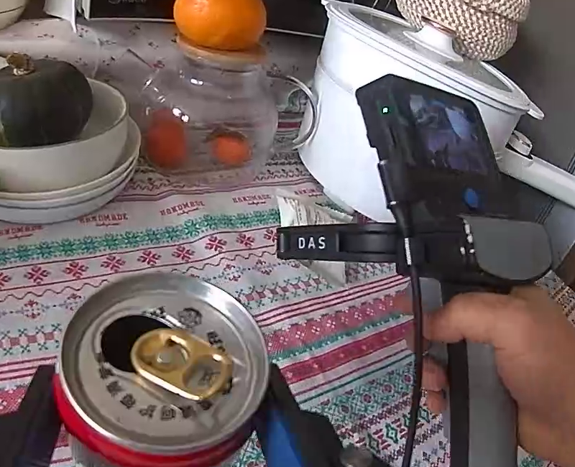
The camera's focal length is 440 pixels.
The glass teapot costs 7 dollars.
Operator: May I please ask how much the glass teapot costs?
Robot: The glass teapot costs 7 dollars.
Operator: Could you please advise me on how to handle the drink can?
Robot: Please grip it gently and keep it upright, as it is open and could spill.
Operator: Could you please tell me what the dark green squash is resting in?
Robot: The dark green squash is resting in a white bowl.
Operator: Determine whether the opened red drink can at (164, 395) is positioned at a distance of less than 200 mm from the camera.
Robot: yes
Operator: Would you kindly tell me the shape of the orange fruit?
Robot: The orange fruit is round, like a slightly flattened ball.
